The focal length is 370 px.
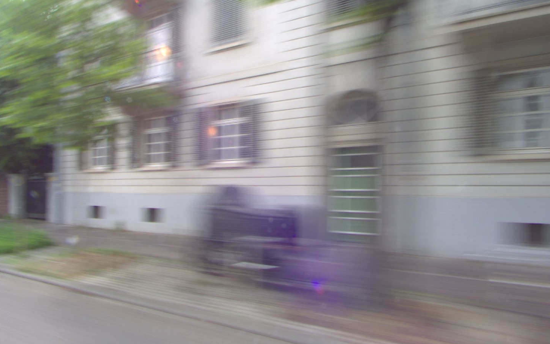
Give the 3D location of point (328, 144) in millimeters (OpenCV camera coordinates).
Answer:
(1360, -674, 9607)

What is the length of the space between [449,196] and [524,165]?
4.67ft

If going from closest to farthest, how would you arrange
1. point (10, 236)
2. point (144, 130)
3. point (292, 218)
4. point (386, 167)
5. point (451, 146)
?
point (386, 167) → point (292, 218) → point (451, 146) → point (10, 236) → point (144, 130)

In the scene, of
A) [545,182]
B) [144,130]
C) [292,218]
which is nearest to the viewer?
[292,218]

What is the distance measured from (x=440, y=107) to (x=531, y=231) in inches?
115

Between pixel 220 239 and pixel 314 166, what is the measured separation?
13.6ft

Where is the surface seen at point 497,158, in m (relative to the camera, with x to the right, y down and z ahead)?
(4.41, -0.26, 7.58)

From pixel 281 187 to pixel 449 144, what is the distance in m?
4.00

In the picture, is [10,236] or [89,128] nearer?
[89,128]

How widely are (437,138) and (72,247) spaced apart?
8.50 meters

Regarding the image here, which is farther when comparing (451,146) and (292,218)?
(451,146)

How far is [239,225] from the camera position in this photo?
547 cm

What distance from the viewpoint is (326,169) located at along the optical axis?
9582mm

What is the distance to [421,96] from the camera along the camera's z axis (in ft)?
27.4

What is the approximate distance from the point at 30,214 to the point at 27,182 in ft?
4.84

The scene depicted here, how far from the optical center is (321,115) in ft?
31.3

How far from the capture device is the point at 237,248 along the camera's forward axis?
229 inches

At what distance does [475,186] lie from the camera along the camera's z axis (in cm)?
781

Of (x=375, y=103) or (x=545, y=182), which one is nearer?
(x=375, y=103)

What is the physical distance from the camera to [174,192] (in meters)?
11.6

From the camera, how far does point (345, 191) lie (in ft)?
31.3

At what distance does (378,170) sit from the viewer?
4.23 metres

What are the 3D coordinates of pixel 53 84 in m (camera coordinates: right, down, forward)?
(-3.92, -1.50, 6.47)
